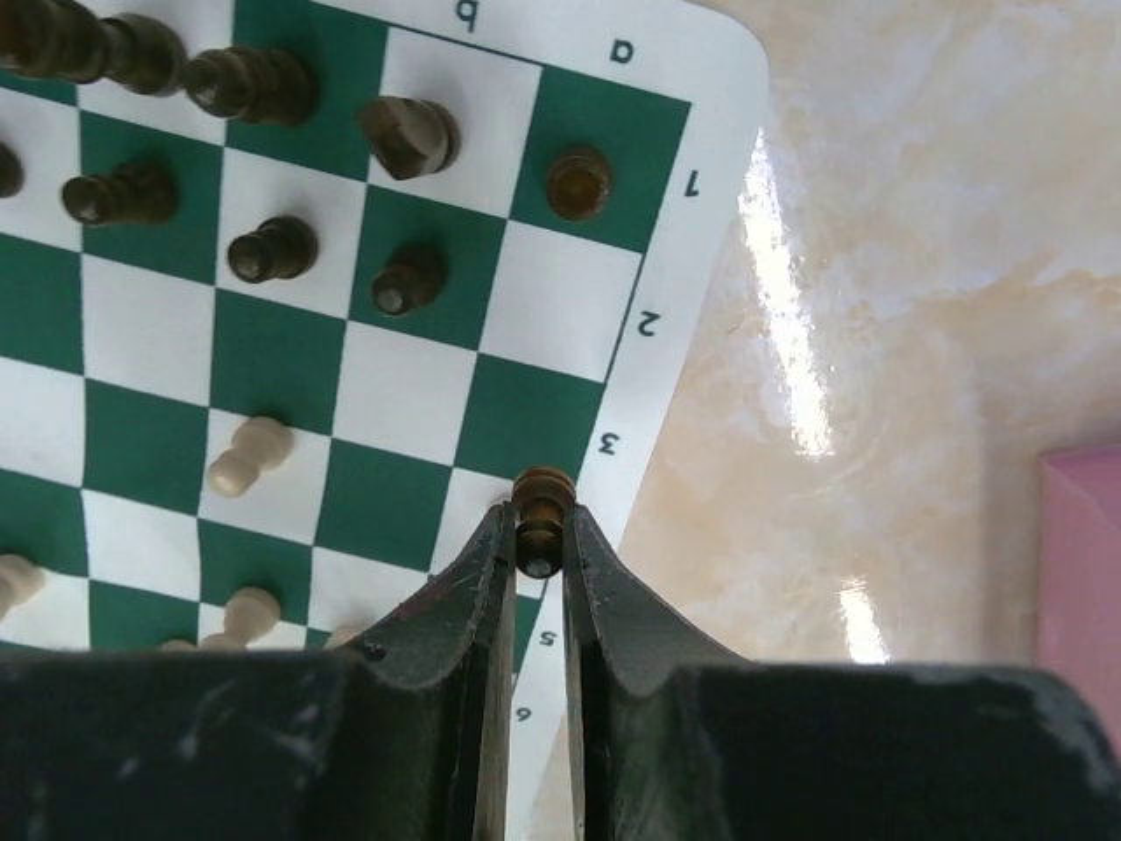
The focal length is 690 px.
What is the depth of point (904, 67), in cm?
16.1
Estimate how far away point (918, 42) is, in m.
0.16
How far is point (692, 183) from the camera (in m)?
0.17
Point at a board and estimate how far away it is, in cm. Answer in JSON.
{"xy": [137, 351], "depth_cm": 19.6}
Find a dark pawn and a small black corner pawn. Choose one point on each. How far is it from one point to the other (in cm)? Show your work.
Dark pawn: pixel (282, 249), depth ≈ 16.7 cm
Small black corner pawn: pixel (137, 193), depth ≈ 16.4 cm
Difference in the image plane ≈ 3.7 cm
Depth difference = 16.7 - 16.4 = 0.3 cm
Straight-line distance = √(difference in the image plane² + depth difference²) = √(3.7² + 0.3²) = 3.7 cm
